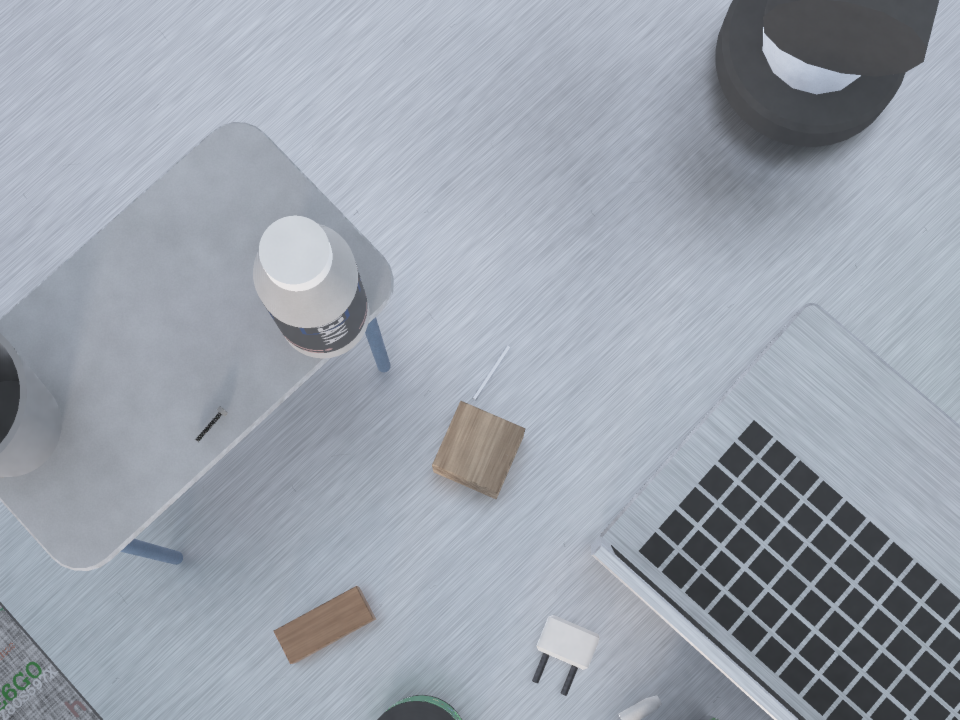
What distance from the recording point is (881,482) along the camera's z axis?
96.0 cm

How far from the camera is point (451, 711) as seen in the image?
0.890 metres

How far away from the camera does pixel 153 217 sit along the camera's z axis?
2.570 ft

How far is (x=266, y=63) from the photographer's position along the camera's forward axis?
3.346 ft

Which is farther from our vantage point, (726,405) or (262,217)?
(726,405)

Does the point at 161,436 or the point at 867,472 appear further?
the point at 867,472

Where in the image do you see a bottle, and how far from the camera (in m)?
[311, 287], 0.656 m

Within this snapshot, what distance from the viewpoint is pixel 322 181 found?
1.006m

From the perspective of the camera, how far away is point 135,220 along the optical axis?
0.783 metres

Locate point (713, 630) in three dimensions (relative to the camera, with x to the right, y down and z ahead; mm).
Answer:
(144, 167, 943)

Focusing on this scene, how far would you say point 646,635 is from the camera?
95.4cm

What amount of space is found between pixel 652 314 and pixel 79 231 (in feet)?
1.238

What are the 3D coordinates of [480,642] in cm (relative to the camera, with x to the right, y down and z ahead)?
(0.0, 17.6, 95.3)

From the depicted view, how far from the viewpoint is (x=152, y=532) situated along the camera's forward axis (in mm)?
964

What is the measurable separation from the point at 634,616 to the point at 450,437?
0.163 meters

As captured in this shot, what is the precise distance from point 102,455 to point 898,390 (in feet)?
1.640

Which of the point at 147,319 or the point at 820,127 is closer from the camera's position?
the point at 147,319

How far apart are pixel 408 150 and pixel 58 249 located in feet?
0.778
